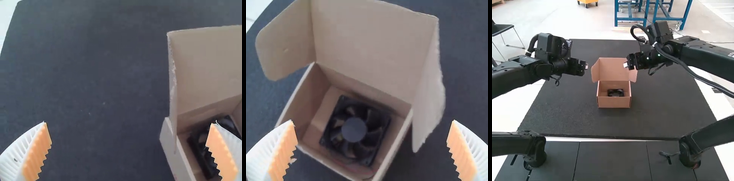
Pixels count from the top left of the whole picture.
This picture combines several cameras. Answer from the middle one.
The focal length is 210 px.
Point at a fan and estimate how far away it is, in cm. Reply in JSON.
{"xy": [355, 130], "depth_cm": 33.2}
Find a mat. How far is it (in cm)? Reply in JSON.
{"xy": [467, 56], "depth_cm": 38.5}
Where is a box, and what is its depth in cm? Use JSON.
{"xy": [307, 96], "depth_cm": 33.5}
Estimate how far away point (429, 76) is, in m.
0.196
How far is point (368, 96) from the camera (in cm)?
34.9
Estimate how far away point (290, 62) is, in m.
0.273
